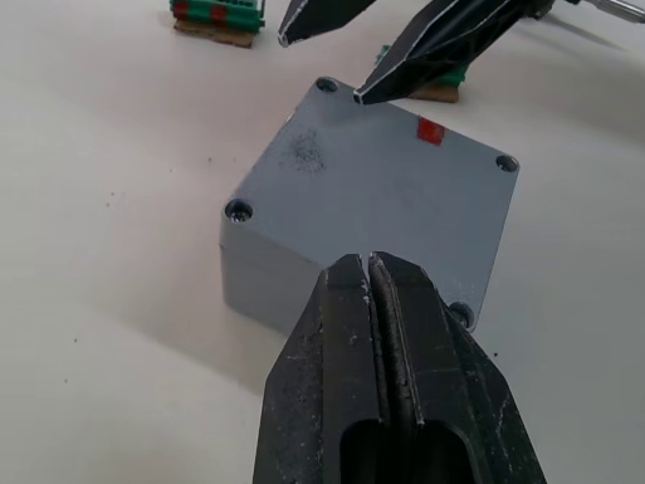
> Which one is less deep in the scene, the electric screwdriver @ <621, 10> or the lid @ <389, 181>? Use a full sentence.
The electric screwdriver @ <621, 10> and the lid @ <389, 181> differ in depth, and the closer of them is the lid.
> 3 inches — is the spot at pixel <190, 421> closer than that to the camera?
no
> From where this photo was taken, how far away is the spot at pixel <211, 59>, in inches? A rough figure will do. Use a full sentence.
Relative to the camera, the spot at pixel <211, 59> sits at a depth of 10 inches.
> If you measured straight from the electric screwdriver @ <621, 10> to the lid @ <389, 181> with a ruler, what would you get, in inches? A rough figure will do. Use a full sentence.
From the electric screwdriver @ <621, 10> to the lid @ <389, 181> it is 11 inches.
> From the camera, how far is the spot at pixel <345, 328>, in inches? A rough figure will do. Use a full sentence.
The camera is separated from the spot at pixel <345, 328> by 3 inches.
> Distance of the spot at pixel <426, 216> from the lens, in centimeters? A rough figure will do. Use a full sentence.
Relative to the camera, the spot at pixel <426, 216> sits at a depth of 14 centimeters.
